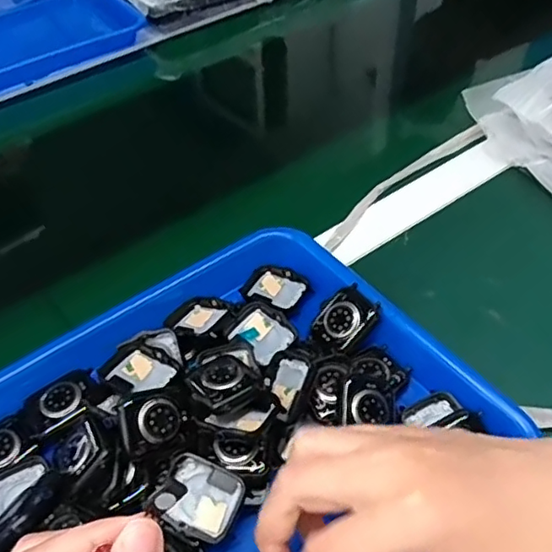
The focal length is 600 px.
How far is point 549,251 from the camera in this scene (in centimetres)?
46.4

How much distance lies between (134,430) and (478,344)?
242 millimetres

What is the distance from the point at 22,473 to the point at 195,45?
23.90 inches

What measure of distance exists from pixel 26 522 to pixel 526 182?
45.0cm

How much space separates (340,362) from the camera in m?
0.361

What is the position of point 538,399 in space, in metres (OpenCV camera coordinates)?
(0.170, 0.080, 0.384)

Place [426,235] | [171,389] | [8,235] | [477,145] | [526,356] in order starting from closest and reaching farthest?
1. [171,389]
2. [526,356]
3. [426,235]
4. [477,145]
5. [8,235]

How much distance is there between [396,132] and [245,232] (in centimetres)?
34.4

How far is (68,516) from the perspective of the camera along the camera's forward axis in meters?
0.304

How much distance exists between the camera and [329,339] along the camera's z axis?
0.383 metres

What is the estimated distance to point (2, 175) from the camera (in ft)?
3.533

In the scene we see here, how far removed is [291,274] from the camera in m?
0.432

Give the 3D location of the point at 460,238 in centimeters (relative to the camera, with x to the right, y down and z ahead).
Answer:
(14.8, -3.0, 48.1)

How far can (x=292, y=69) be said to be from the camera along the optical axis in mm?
1668

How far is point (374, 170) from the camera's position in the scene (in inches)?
43.42

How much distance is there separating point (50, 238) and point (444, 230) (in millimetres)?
873

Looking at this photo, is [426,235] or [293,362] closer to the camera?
[293,362]

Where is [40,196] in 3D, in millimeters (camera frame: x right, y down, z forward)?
(-443, -150, 1125)

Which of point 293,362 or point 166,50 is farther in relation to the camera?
point 166,50

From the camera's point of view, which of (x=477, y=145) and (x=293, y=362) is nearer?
(x=293, y=362)

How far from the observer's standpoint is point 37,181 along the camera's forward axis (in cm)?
111.6

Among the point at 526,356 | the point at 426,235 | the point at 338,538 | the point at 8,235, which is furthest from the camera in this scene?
the point at 8,235

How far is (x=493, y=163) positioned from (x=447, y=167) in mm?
47
